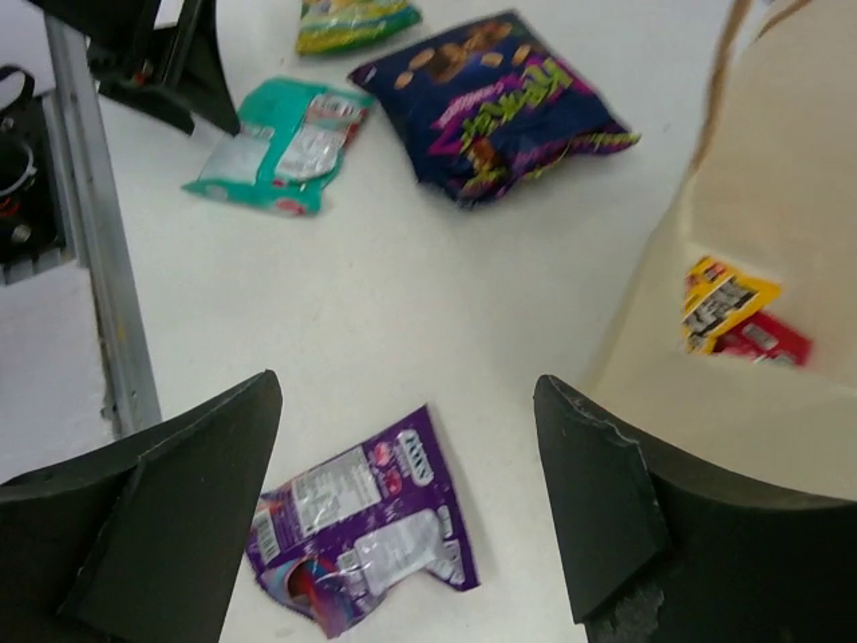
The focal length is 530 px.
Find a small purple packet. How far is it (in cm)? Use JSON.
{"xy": [370, 519], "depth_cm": 37.6}
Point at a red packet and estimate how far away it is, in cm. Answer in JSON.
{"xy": [759, 338], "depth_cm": 39.9}
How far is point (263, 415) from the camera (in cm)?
13.3
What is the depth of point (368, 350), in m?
0.456
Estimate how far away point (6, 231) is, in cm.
53.1
